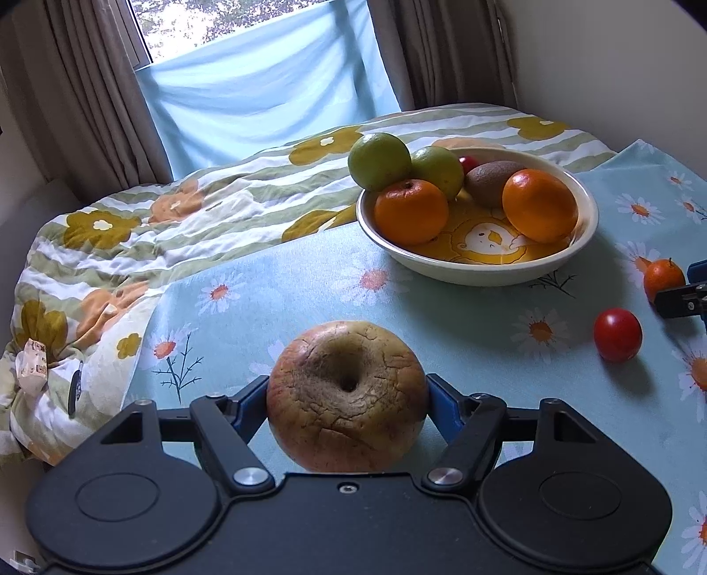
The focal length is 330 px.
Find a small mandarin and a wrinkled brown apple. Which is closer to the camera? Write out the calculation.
Small mandarin: pixel (411, 210), depth ~ 23.3 cm
Wrinkled brown apple: pixel (347, 390), depth ~ 12.4 cm
Compare the depths: 12.4 < 23.3
Answer: wrinkled brown apple
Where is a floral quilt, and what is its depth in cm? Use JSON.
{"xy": [101, 264], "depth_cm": 82.7}
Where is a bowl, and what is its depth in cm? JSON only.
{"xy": [467, 274], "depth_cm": 18.9}
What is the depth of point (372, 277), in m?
0.254
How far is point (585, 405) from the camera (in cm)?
14.0
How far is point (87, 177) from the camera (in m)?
1.117
